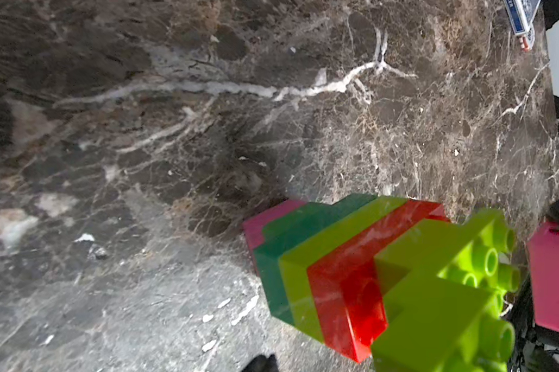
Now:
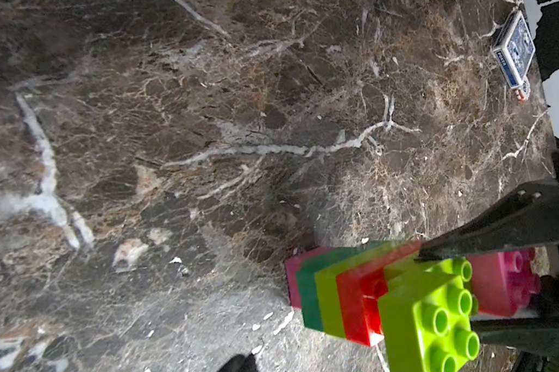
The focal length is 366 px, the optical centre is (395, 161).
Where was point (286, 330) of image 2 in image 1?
[248, 318]
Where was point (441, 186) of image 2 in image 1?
[437, 143]
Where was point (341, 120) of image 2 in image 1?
[321, 56]
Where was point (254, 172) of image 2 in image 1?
[202, 117]
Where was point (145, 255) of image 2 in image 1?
[34, 232]
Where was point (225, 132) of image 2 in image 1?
[158, 59]
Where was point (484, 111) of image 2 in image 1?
[487, 59]
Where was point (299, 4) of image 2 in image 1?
out of view
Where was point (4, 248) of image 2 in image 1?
out of view
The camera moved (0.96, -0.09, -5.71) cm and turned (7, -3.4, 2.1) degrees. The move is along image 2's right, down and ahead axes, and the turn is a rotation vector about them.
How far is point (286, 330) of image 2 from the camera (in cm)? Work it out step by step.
In image 1: (248, 318)
Lens distortion: small, but non-square pixels can throw off triangulation
Depth ≈ 24.7 cm
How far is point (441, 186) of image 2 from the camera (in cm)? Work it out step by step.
In image 1: (437, 143)
Lens distortion: small
Corrected for the turn = (437, 143) rotated by (-7, 3.4, -2.1) degrees = (459, 186)
Disparity in x = 459 − 441 = 18 px
Pixels from centre = 459 − 395 = 64 px
Depth = (focal length × move right − pixels from centre × move ahead) ÷ disparity = (366 × 0.96 − 64 × (-5.71)) ÷ 18 = (351.36 − (-365.44)) ÷ 18 = 716.8 ÷ 18 = 39.8 cm
